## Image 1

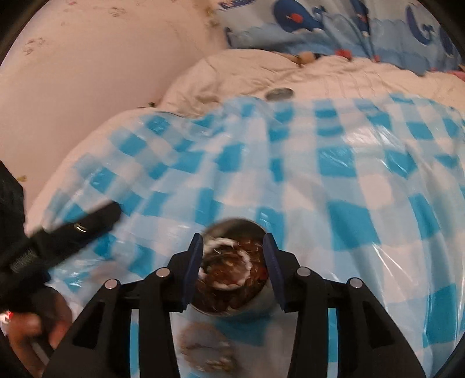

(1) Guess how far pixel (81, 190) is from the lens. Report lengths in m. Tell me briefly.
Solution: 0.295 m or so.
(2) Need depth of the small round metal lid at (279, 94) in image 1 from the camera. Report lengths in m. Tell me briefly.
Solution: 0.531 m, roughly.
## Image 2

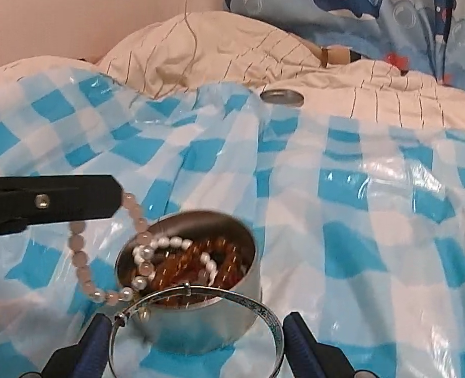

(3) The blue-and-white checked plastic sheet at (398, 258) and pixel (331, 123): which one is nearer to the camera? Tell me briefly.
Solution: I'd say the blue-and-white checked plastic sheet at (398, 258).
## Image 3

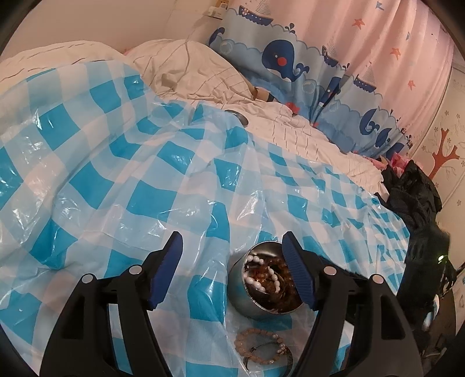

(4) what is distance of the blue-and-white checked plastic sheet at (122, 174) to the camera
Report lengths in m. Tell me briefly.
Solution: It's about 0.243 m away.
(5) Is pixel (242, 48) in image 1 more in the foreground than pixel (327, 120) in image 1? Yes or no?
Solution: no
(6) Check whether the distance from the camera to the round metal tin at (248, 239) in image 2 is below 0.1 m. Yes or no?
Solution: no
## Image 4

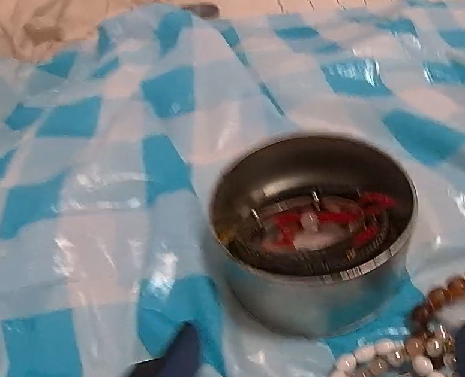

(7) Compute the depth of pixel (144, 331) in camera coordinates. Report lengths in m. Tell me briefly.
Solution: Around 0.172 m.
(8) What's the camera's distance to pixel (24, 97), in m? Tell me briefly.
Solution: About 0.434 m.
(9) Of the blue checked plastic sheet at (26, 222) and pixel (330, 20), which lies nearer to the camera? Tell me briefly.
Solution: Closer: the blue checked plastic sheet at (26, 222)
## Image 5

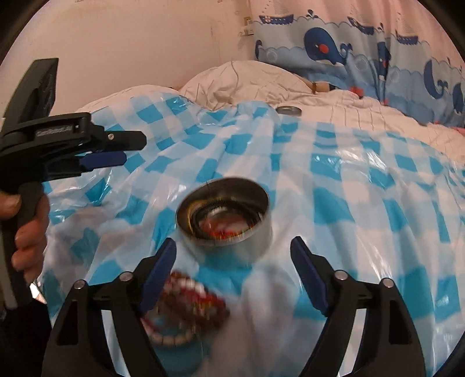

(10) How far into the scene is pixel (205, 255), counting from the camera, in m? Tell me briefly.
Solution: That's 0.160 m.
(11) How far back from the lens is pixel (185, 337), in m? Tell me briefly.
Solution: I'd estimate 0.110 m.
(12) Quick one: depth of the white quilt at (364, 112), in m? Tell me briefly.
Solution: It's about 0.509 m away.
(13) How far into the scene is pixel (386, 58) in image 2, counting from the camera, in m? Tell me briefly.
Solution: 0.884 m from the camera.
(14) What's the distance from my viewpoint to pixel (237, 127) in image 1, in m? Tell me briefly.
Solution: 0.358 m or so.
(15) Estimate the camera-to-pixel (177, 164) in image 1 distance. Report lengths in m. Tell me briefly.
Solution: It's 0.347 m away.
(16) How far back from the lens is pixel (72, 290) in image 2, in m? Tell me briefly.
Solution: 0.227 m, roughly.
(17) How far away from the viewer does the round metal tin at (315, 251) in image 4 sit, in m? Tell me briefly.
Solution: 0.158 m or so.
